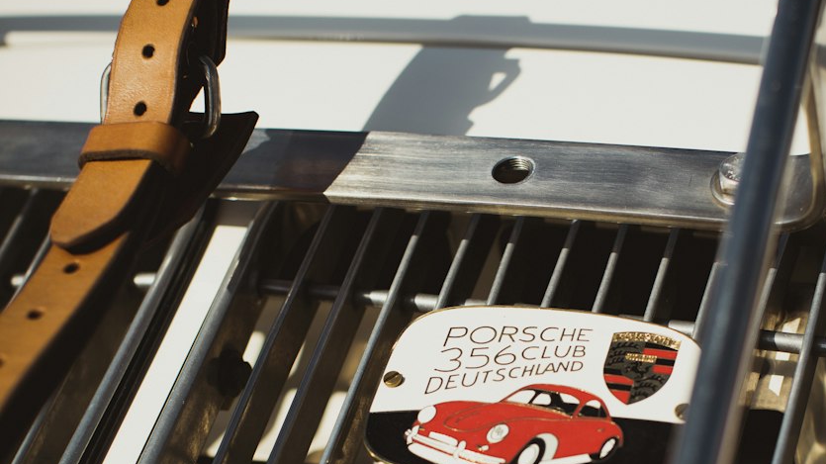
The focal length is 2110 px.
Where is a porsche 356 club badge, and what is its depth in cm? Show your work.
Position in the image: (532, 400)
Endpoints: (376, 400), (687, 400)
Size in pixels = 687 - 376 = 311 px
Real size ≈ 9.0 cm
Distance = focal length * real size / size in pixels = 2110 * 9.0 / 311 = 61.1 cm
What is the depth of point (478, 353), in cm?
62.2
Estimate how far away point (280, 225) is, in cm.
68.8
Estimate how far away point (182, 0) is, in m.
0.66
